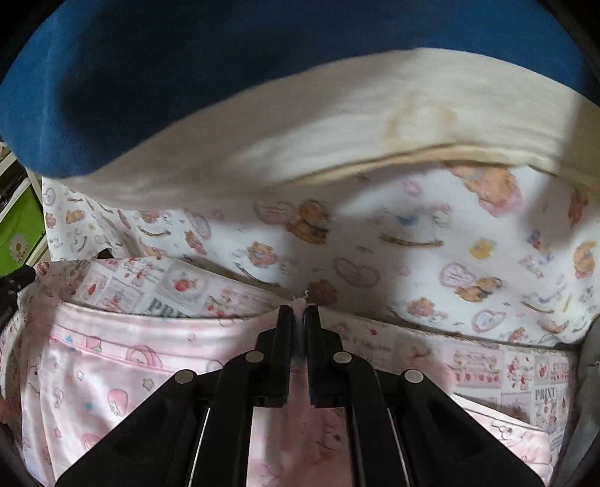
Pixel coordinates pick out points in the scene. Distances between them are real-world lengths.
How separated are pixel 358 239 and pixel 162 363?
14.1 centimetres

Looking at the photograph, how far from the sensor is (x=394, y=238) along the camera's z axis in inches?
4.72

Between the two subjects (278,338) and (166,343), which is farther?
(166,343)

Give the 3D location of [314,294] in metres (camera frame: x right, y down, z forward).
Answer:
(0.011, 0.033, 0.180)

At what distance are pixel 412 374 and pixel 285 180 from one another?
73 mm

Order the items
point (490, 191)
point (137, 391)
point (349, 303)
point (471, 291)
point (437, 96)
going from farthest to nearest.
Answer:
point (349, 303), point (471, 291), point (137, 391), point (490, 191), point (437, 96)

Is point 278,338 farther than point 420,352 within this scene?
No

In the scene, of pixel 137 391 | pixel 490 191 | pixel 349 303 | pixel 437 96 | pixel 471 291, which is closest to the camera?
pixel 437 96

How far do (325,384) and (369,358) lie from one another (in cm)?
7.2

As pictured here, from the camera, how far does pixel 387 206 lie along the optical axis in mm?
106

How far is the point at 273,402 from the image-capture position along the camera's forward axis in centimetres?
6.1

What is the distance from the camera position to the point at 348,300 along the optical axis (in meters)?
0.17

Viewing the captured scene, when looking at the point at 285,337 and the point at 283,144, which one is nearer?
the point at 283,144

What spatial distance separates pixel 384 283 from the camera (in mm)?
146

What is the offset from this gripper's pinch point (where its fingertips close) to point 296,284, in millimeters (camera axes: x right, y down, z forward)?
(-4, -12, 48)

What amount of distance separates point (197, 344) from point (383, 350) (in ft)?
0.38

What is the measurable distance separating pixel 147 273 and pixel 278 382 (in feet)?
0.47

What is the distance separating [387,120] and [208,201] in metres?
0.12

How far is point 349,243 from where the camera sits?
0.14 m

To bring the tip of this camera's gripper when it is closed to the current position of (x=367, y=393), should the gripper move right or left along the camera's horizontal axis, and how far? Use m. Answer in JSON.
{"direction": "right", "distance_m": 0.018}

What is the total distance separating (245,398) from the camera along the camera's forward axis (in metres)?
0.05

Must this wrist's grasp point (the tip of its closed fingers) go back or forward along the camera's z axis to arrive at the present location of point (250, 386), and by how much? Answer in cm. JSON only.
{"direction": "back", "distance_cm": 6.8}

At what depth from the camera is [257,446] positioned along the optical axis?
0.281 ft

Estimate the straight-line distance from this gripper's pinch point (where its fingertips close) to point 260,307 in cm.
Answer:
3.1

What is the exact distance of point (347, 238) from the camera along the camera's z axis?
13.3 centimetres

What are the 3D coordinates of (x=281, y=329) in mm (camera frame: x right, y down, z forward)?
(-8, 33, 94)

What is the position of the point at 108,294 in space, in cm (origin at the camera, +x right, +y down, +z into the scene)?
(-15.3, 3.4, 13.5)
